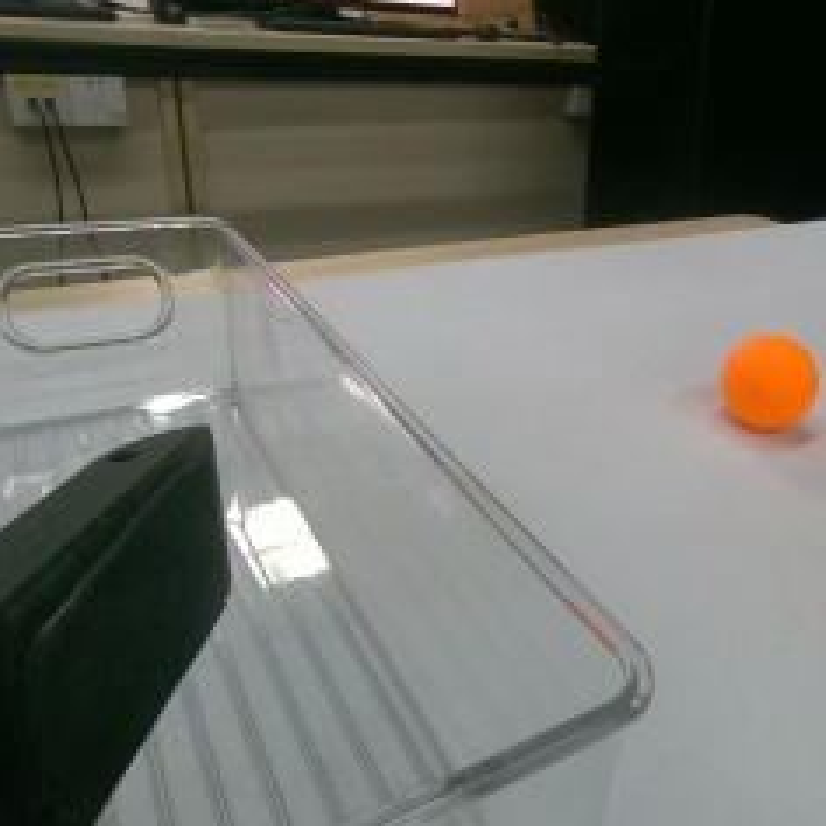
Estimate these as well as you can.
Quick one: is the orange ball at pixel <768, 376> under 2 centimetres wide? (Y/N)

N.

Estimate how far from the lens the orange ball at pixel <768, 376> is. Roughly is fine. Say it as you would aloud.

Thirty-one centimetres.

